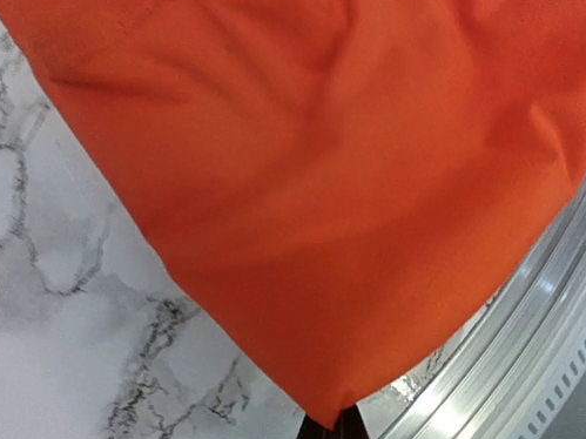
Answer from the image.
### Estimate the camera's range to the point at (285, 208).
The image puts the point at (285, 208) at a depth of 13 centimetres.

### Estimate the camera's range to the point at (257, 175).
The image puts the point at (257, 175) at a depth of 14 centimetres.

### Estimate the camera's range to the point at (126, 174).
The image puts the point at (126, 174) at a depth of 14 centimetres.

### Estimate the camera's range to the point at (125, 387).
The image puts the point at (125, 387) at a depth of 14 centimetres.

